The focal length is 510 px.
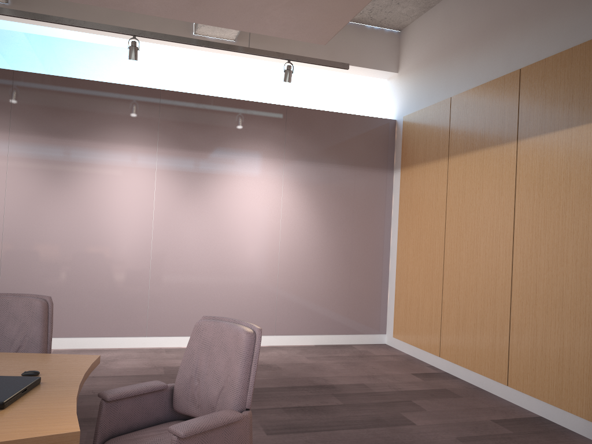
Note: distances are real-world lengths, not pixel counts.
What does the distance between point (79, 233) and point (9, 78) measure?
1832 mm

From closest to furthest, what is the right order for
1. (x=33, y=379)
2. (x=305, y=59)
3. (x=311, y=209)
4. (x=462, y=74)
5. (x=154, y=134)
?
(x=33, y=379) → (x=305, y=59) → (x=462, y=74) → (x=154, y=134) → (x=311, y=209)

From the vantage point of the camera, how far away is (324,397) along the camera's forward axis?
447cm

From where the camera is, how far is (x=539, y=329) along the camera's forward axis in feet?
14.2

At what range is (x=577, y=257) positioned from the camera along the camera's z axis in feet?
13.1

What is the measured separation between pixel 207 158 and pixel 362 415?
139 inches

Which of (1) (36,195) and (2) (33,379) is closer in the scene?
(2) (33,379)

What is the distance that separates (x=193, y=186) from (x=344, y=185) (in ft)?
6.43

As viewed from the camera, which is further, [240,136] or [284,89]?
[284,89]

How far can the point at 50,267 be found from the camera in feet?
18.6

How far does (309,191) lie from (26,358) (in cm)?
453

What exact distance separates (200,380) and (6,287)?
4.02 meters

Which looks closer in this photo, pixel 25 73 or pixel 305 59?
pixel 305 59

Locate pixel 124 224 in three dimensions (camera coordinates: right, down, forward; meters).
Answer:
(-1.99, 0.02, 5.92)

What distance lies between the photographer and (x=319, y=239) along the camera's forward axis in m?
6.64

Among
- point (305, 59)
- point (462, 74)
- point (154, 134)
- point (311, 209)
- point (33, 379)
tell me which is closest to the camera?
point (33, 379)

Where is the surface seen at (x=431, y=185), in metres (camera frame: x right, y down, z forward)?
(1.60, -0.43, 6.04)

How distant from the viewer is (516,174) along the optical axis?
470 centimetres

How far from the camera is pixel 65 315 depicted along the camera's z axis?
5722mm

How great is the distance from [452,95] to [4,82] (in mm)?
4922

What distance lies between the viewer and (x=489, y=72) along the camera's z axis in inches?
203

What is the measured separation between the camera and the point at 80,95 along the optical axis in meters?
5.79

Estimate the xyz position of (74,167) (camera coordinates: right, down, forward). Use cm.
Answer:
(-249, -61, 576)
